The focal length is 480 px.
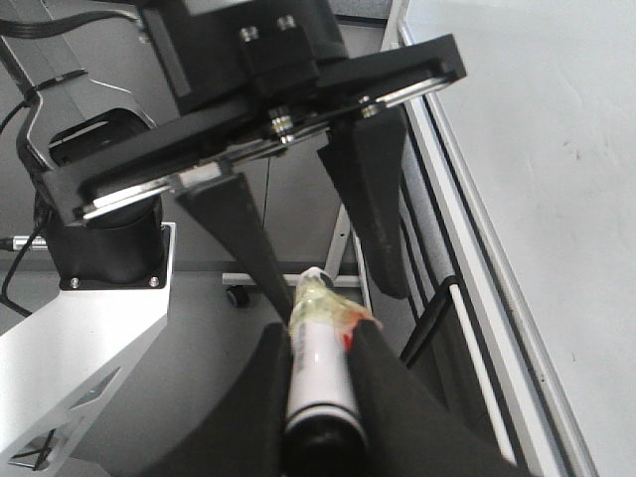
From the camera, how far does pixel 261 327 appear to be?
134.5cm

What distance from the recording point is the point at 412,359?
693 millimetres

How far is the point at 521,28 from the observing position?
43.9 cm

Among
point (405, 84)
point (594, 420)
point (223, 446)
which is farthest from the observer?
point (594, 420)

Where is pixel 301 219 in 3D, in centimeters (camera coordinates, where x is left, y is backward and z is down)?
(5.1, -123.0, -2.3)

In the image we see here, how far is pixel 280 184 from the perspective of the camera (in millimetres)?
1132

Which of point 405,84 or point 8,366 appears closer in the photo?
point 405,84

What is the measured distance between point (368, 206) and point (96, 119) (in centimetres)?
27.6

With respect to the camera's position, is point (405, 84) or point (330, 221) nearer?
point (405, 84)

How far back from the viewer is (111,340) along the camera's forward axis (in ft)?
1.475

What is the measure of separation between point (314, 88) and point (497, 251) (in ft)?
1.118

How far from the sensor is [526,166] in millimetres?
418

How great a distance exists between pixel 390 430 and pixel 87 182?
126 mm

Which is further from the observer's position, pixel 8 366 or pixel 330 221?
pixel 330 221

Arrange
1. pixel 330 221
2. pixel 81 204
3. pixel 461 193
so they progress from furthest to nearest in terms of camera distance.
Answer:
pixel 330 221
pixel 461 193
pixel 81 204

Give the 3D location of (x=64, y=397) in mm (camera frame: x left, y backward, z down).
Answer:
(230, -438, 152)

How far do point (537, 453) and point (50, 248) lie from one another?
1.405 feet

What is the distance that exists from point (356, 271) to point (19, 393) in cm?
102.9

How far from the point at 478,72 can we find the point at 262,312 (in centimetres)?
100.6

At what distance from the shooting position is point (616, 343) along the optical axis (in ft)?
1.020

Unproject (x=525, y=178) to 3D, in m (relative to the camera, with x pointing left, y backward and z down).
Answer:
(-0.174, -0.419, -0.043)

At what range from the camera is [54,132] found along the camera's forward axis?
1.160 feet

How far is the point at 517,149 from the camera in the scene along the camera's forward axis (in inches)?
17.08
